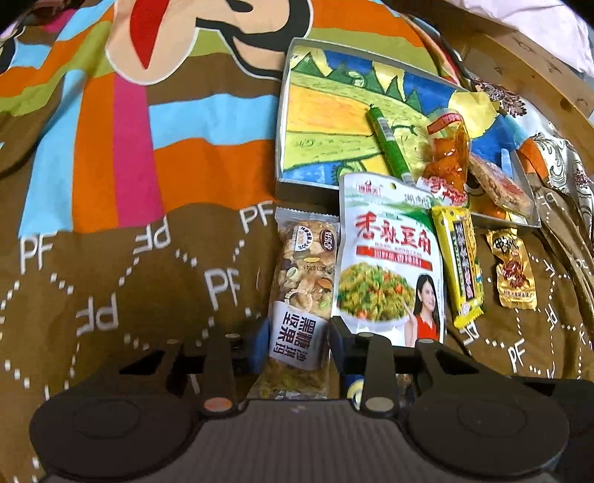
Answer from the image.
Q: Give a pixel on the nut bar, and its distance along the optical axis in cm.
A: [303, 294], 14.8 centimetres
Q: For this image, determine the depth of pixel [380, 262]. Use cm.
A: 18.9 centimetres
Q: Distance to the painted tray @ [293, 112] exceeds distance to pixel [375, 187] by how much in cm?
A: 5.9 centimetres
